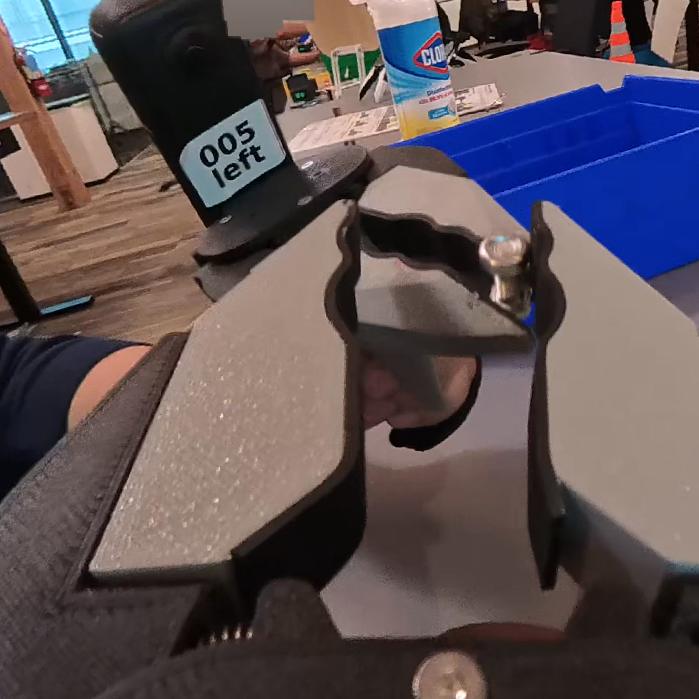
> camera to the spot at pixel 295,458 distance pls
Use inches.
approx. 3.1 inches
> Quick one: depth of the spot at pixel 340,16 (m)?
approx. 1.737 metres
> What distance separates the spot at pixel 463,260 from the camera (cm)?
approx. 16.4 centimetres
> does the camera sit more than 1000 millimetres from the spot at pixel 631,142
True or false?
false
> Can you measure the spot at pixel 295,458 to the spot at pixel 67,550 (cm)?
approx. 2.4 centimetres
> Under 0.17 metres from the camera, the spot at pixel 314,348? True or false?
true
